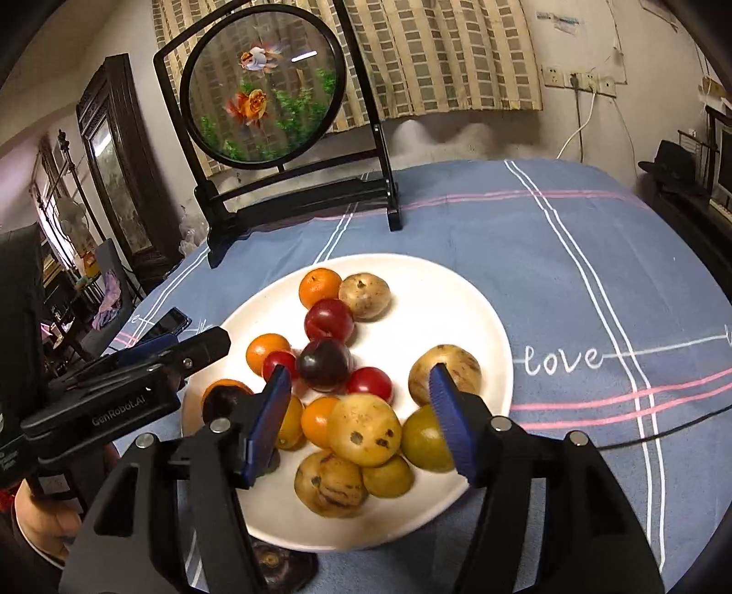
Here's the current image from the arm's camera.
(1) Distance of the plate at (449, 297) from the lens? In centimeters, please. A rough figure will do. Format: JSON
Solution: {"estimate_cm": 22}
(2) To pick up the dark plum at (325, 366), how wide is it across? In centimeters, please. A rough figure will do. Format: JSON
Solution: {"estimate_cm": 3}
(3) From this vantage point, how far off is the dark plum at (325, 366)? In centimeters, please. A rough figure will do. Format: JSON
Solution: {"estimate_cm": 17}
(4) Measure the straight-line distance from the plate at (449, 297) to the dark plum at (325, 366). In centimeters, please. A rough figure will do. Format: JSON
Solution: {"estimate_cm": 12}
